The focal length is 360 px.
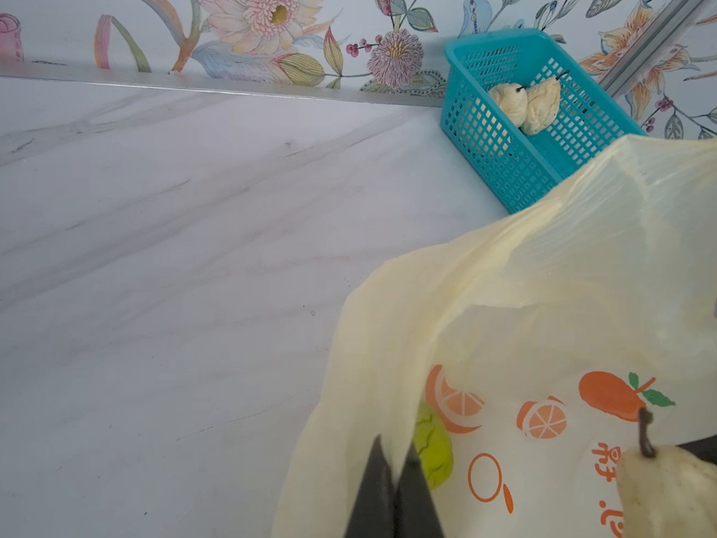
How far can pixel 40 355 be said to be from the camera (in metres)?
0.288

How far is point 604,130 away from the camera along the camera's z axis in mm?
525

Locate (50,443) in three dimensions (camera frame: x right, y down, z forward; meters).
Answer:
(-0.201, 0.107, 0.269)

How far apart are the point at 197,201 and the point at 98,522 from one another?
0.242m

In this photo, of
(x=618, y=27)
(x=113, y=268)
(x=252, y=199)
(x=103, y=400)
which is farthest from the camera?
(x=618, y=27)

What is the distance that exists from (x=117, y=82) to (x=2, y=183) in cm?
15.0

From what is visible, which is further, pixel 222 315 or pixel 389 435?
pixel 222 315

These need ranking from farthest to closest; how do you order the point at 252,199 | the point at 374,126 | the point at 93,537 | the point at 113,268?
1. the point at 374,126
2. the point at 252,199
3. the point at 113,268
4. the point at 93,537

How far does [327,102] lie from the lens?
0.483 meters

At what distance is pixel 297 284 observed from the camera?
14.23 inches

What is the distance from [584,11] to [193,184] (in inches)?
24.96

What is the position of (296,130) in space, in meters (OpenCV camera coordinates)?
(-0.072, -0.159, 0.448)

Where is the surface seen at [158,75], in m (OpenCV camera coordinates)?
(-0.226, -0.208, 0.434)

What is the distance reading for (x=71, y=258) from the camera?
32.0 centimetres

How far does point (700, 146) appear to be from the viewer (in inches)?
5.55

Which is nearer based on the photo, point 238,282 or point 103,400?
point 103,400

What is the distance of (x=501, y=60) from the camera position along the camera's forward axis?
0.533m

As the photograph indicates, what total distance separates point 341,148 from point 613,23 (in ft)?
1.760

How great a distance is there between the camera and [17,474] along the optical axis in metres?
0.259

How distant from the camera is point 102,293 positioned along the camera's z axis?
315 millimetres

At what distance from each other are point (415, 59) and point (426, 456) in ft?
1.666

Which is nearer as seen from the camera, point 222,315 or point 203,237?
point 222,315

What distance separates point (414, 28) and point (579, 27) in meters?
0.309
